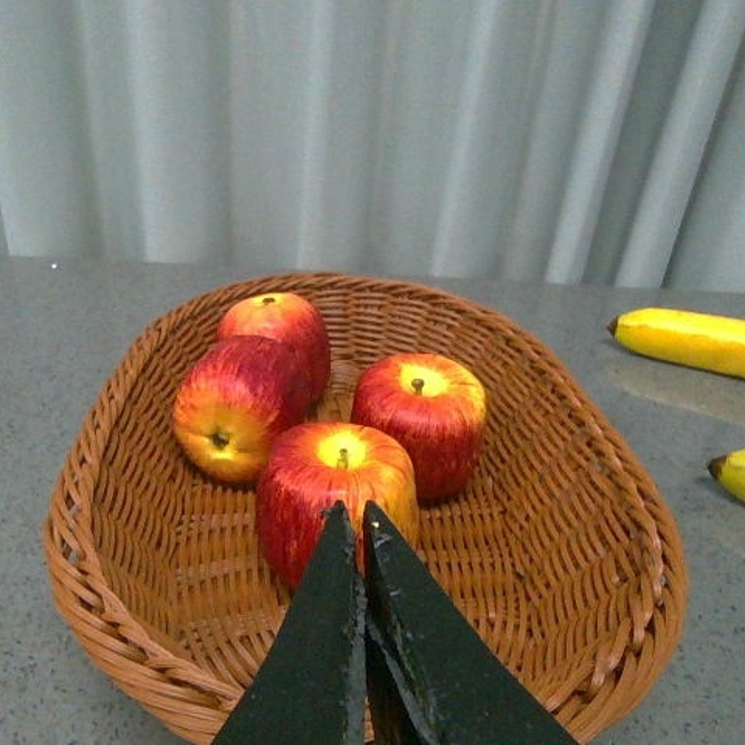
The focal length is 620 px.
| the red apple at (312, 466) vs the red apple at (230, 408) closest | red apple at (312, 466) |
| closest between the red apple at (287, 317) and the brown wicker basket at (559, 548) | brown wicker basket |
